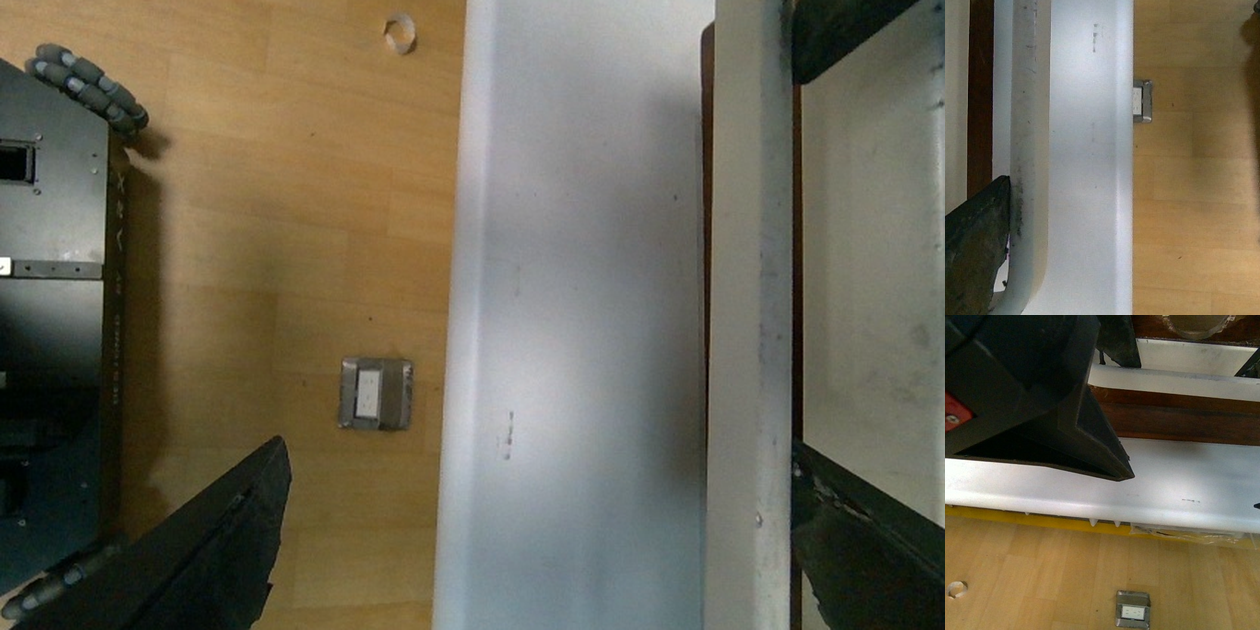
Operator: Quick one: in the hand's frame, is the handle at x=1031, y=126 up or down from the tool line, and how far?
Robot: 0.021 metres up
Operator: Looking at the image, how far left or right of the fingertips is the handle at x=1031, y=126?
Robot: 0.034 metres left
